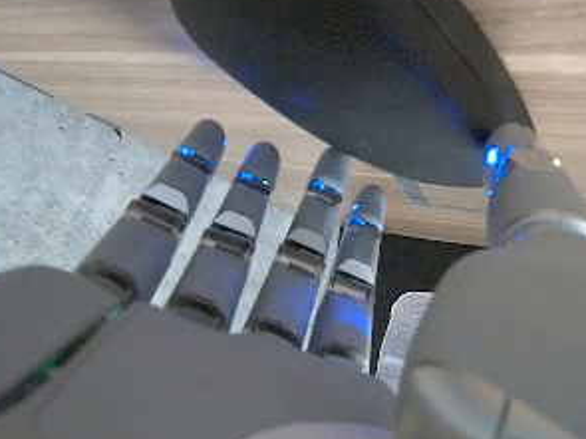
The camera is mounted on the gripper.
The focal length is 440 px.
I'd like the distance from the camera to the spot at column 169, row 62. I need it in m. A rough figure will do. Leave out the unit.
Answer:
0.22
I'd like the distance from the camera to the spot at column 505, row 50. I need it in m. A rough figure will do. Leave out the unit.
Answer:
0.14
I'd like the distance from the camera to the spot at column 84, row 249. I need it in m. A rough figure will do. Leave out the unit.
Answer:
0.37
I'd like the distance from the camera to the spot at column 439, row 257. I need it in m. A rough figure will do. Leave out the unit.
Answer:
0.62
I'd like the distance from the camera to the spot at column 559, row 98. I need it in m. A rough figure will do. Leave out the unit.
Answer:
0.16
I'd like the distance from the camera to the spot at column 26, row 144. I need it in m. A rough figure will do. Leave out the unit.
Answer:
0.32
